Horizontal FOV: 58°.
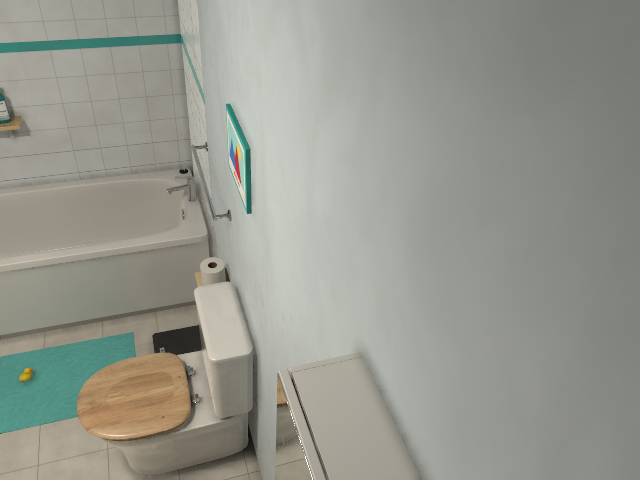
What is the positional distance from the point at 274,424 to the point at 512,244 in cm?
172.0

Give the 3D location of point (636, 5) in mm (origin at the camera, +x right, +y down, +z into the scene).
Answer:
(205, -152, 376)

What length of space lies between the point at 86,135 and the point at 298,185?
8.276 ft

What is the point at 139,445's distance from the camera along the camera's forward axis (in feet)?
7.800

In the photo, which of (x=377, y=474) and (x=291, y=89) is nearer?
(x=377, y=474)

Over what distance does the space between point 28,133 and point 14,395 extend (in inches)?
56.04

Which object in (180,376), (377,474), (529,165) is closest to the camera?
(529,165)

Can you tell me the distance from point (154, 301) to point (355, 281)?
2597 millimetres

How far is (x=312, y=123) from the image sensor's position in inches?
43.09

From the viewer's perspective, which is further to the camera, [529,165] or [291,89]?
[291,89]

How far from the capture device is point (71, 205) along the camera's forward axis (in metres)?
3.527

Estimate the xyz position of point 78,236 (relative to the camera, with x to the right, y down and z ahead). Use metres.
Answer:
(-1.519, -0.022, 3.646)

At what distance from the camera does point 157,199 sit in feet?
11.970

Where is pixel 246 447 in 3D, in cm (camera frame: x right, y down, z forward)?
(-35.5, 100.1, 279.8)

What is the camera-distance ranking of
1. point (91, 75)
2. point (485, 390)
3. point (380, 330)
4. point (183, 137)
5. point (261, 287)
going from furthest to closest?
point (183, 137) → point (91, 75) → point (261, 287) → point (380, 330) → point (485, 390)

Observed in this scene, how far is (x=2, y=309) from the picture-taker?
3070 mm

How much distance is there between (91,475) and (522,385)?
2.594 metres

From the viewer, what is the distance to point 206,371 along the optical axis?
2.586m

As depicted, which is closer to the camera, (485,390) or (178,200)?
(485,390)

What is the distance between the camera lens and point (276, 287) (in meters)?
1.672

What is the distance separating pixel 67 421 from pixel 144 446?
2.250ft

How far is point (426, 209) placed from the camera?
0.701 m

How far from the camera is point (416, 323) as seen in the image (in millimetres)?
779
